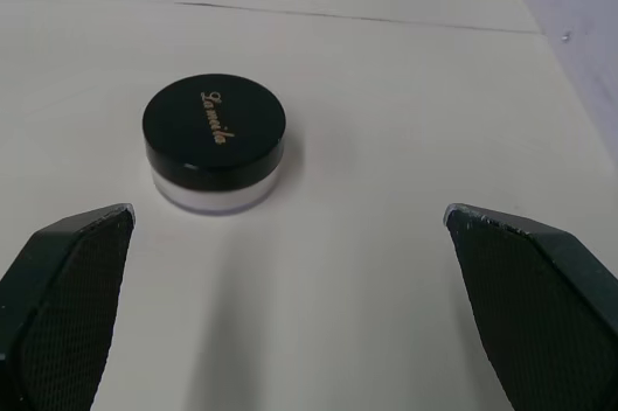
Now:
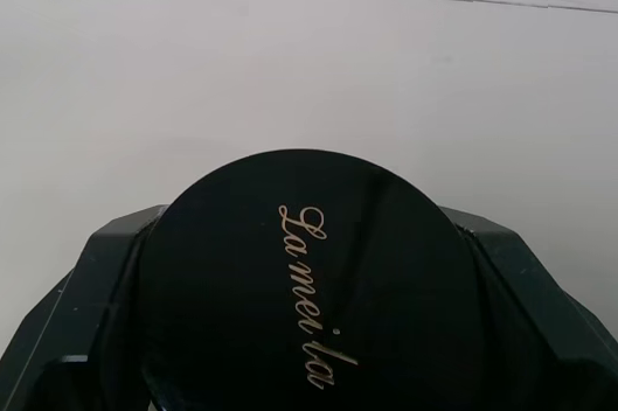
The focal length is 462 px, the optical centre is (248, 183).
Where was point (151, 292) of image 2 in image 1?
[161, 130]
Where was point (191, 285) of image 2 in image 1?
[177, 127]
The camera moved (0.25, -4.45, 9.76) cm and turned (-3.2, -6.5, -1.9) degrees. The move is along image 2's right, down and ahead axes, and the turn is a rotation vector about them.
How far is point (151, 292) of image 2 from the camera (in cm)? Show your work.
Match in image 1: (161, 130)
Lens distortion: small
Without the rotation = (161, 130) rotated by (3.2, 6.5, 1.9) degrees = (216, 103)
Parallax in y = 103 - 292 = -189 px
Pixels from centre = 103 - 183 = -80 px
Depth = (focal length * move down - pixels from centre * move ahead) / parallax = (462 * (-4.45) - (-80) * 9.76) / (-189) = (-2055.9 - (-780.8)) / (-189) = -1275.1 / (-189) = 6.7 cm
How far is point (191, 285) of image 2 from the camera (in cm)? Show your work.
Match in image 1: (177, 127)
Lens distortion: small
Without the rotation = (177, 127) rotated by (3.2, 6.5, 1.9) degrees = (232, 100)
Parallax in y = 100 - 285 = -185 px
Pixels from centre = 100 - 183 = -83 px
Depth = (focal length * move down - pixels from centre * move ahead) / parallax = (462 * (-4.45) - (-83) * 9.76) / (-185) = (-2055.9 - (-810.08)) / (-185) = -1245.82 / (-185) = 6.7 cm
